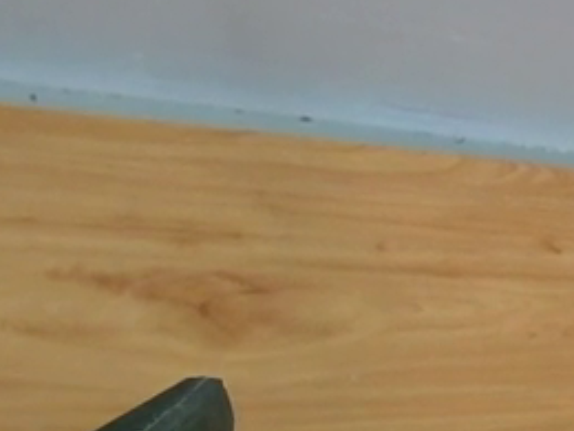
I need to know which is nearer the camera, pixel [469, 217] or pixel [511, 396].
The nearer one is pixel [511, 396].

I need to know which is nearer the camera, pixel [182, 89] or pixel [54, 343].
The nearer one is pixel [54, 343].

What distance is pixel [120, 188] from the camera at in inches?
Estimated at 25.0 inches.

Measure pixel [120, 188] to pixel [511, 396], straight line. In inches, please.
About 11.3 inches.

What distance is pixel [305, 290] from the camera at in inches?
The depth is 24.7 inches.

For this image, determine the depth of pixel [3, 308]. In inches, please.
Its depth is about 22.0 inches.

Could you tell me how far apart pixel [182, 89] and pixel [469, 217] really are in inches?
That's roughly 9.0 inches.

